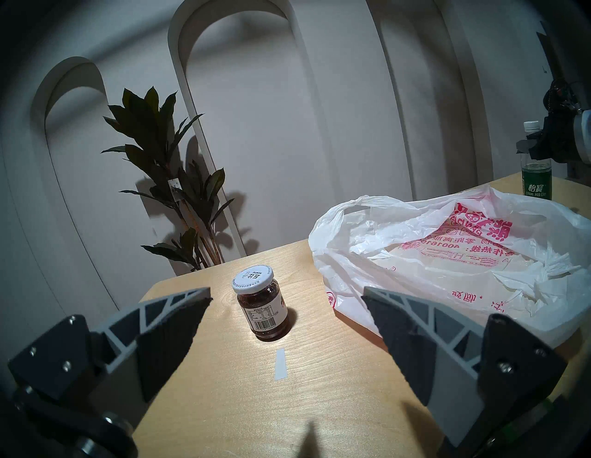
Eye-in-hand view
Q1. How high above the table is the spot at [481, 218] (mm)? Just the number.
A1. 26

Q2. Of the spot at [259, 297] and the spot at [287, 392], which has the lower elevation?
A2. spot at [287, 392]

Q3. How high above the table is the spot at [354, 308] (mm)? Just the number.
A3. 24

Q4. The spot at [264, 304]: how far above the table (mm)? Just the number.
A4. 60

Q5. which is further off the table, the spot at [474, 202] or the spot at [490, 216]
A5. spot at [474, 202]

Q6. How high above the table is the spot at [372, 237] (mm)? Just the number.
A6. 27

